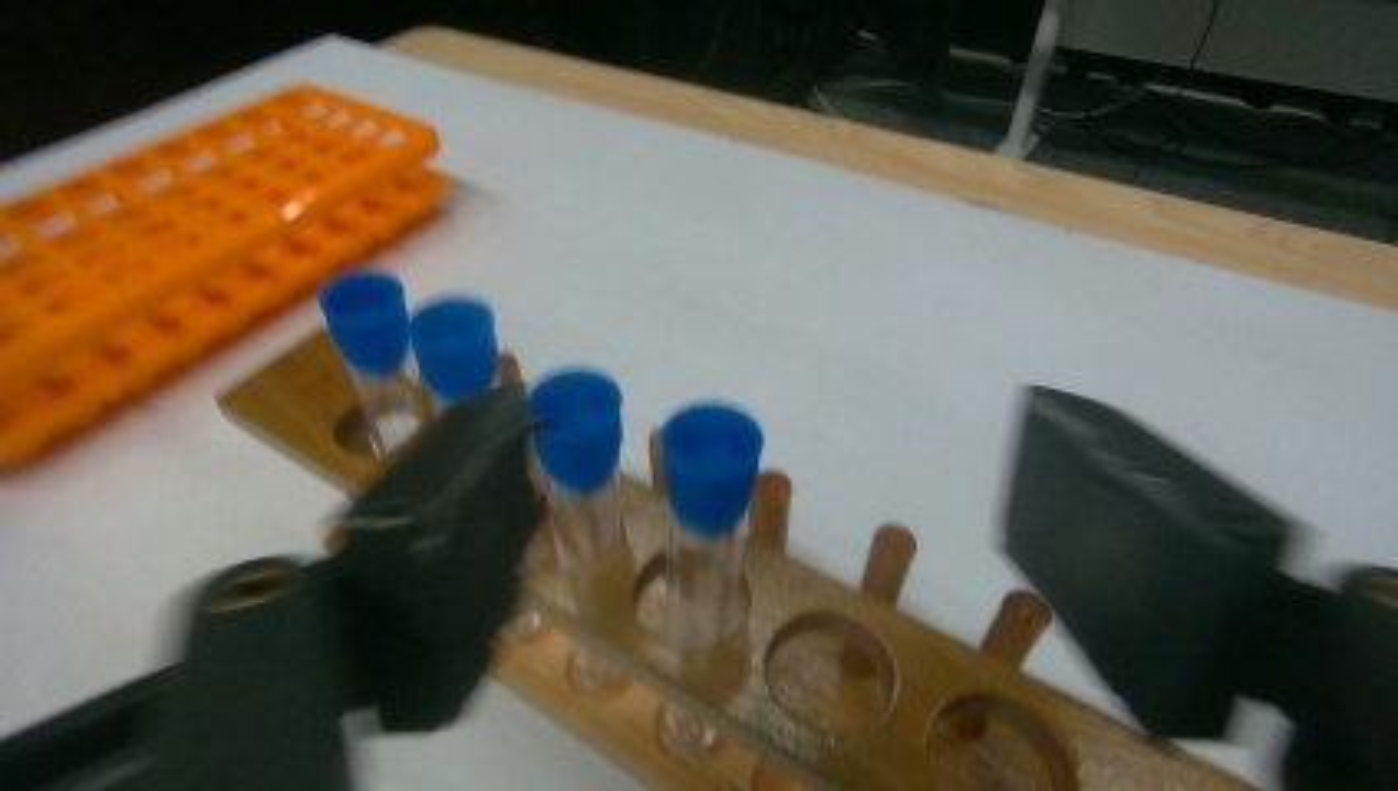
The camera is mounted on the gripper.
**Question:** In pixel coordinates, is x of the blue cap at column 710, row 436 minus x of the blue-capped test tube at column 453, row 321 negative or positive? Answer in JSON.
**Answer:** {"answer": "positive"}

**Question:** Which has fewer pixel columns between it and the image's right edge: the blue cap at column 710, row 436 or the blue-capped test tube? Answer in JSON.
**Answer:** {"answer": "the blue cap"}

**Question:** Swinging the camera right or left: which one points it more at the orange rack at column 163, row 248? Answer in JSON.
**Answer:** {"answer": "left"}

